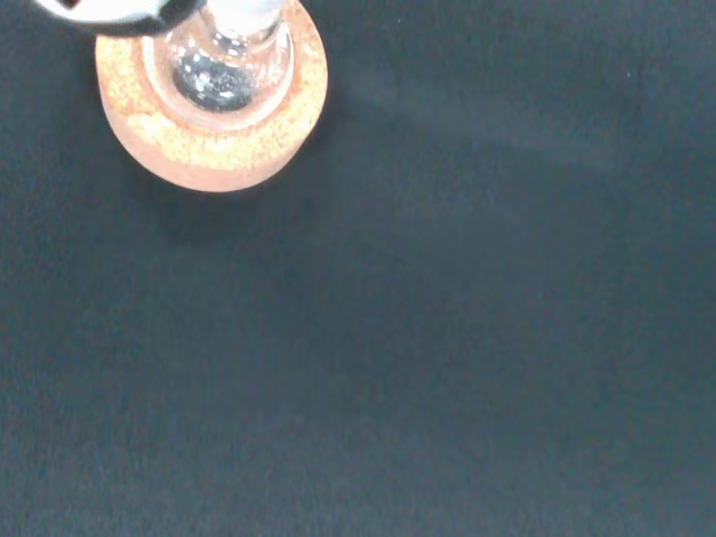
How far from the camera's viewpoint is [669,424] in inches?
12.36

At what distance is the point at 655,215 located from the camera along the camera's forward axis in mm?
326

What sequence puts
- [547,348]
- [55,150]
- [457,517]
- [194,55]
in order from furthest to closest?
[547,348], [457,517], [55,150], [194,55]

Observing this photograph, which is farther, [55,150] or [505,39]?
[505,39]

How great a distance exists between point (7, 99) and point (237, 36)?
96mm

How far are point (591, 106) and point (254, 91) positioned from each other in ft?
0.55

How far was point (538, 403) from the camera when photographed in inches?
11.61

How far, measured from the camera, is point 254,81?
23.4 centimetres

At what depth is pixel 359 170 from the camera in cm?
28.3

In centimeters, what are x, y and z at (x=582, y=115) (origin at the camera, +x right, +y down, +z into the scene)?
(10.3, -7.2, 32.0)

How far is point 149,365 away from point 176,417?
0.070 feet

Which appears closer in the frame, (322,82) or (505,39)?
(322,82)

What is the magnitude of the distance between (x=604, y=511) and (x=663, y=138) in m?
0.18

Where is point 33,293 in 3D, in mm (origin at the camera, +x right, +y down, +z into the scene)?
(-114, 8, 240)

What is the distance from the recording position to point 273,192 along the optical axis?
270 mm

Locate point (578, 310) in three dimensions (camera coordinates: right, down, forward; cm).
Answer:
(9.7, 1.8, 30.7)

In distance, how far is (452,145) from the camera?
29.7 cm

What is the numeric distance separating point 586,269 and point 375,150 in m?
0.11

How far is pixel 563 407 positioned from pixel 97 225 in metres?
0.20

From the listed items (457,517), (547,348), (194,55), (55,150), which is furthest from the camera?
(547,348)

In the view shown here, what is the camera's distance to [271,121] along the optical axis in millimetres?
244

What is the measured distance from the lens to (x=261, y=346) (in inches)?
10.29

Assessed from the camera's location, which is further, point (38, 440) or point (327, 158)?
point (327, 158)
